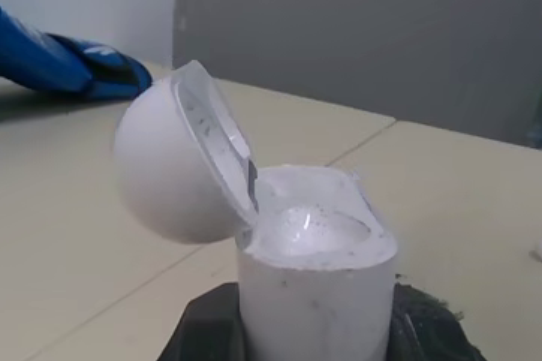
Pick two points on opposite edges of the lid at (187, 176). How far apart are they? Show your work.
Real size ≈ 2.0 cm
Opposite edges: (144, 94), (221, 239)
Size in the image = √((221 - 144)² + (239 - 94)²) = 164 px
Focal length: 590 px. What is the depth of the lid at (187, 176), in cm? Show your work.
Distance from the camera = focal length × real size / size in the image = 590 × 2.0 / 164 = 7.2 cm
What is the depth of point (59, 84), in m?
0.564
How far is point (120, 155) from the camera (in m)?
0.071
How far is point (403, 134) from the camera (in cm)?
66.6
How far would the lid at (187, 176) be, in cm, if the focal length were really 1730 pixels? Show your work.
Distance from the camera = focal length × real size / size in the image = 1730 × 2.0 / 164 = 21.1 cm
